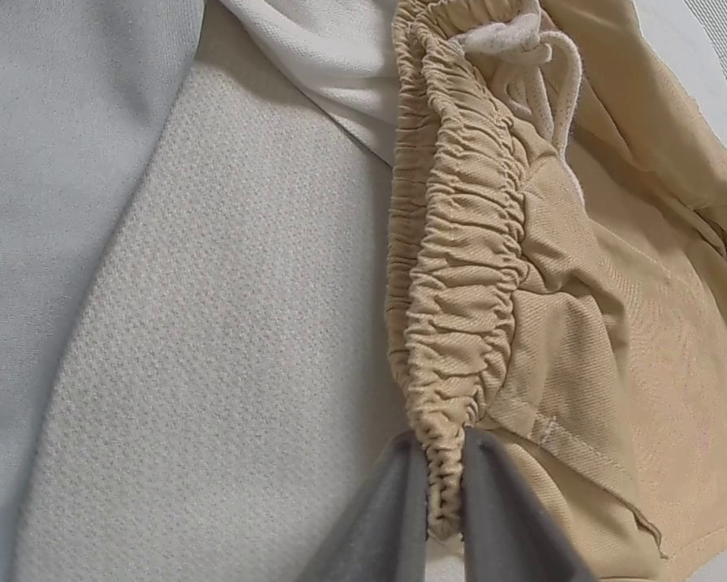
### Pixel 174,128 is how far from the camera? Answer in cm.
~9.4 cm.

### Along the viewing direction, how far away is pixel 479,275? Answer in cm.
~9.1 cm.

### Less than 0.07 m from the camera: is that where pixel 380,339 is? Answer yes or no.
No.

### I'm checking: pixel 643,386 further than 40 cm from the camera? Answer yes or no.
No.

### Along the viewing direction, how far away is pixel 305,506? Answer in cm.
~9.1 cm.

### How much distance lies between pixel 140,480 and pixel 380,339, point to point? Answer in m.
~0.064 m.

